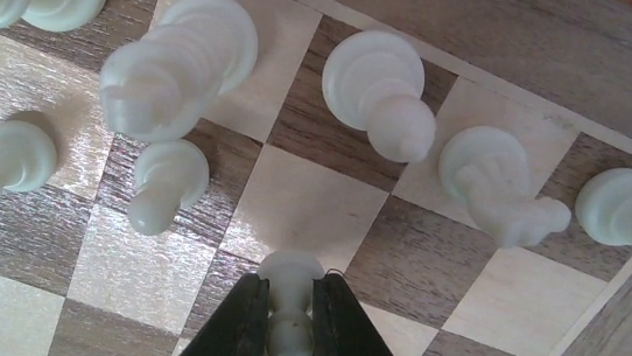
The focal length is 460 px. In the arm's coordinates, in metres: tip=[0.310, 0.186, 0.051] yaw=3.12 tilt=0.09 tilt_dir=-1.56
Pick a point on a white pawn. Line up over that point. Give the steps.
White pawn: pixel (15, 153)
Spot straight below the gripper: (294, 300)
Gap right in the image ~ -0.058 m
Gap up in the image ~ 0.030 m
Image right, in the arm's axes = (cos(yaw), sin(yaw)) = (cos(3.12), sin(3.12)) = (-1.000, 0.022)
Image up, in the arm's axes = (-sin(yaw), cos(yaw)) = (-0.022, -1.000)
Move = gap right * image right + gap up * image up = -0.058 * (-1.000, 0.022) + 0.030 * (-0.022, -1.000) = (0.057, -0.031) m
Goal = tip + move = (0.310, 0.186) + (0.057, -0.031) = (0.367, 0.155) m
Distance to move = sqrt(0.057**2 + (-0.031)**2) = 0.065 m
Already lined up (within 0.02 m)? 0.065 >= 0.02, so no
